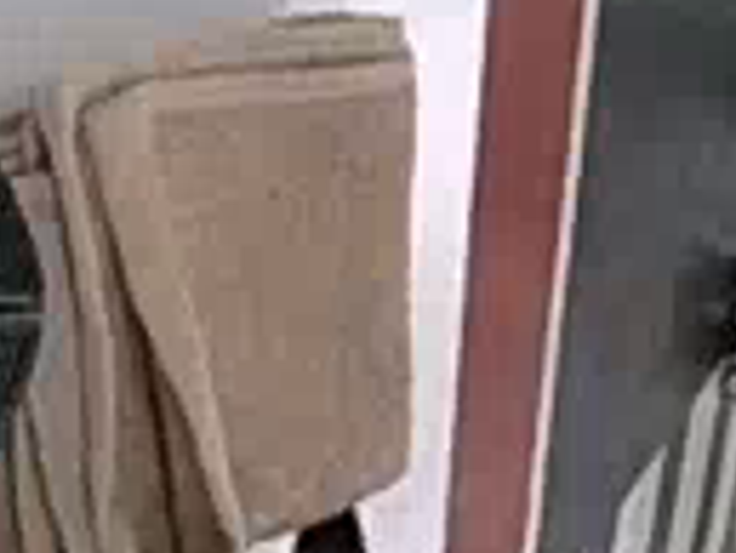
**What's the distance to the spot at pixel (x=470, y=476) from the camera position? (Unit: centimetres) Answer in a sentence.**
Along the camera's viewing axis, the spot at pixel (x=470, y=476) is 335.2 centimetres out.

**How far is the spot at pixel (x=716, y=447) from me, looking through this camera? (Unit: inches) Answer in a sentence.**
Along the camera's viewing axis, the spot at pixel (x=716, y=447) is 242.0 inches out.

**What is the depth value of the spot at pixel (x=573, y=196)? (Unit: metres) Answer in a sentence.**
From where the picture was taken, the spot at pixel (x=573, y=196) is about 3.450 metres away.

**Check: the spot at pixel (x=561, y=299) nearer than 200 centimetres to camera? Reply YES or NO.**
NO.

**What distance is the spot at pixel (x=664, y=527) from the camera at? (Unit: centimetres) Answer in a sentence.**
The z-distance from the camera to the spot at pixel (x=664, y=527) is 552.2 centimetres.

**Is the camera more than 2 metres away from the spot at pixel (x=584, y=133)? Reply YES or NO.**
YES.

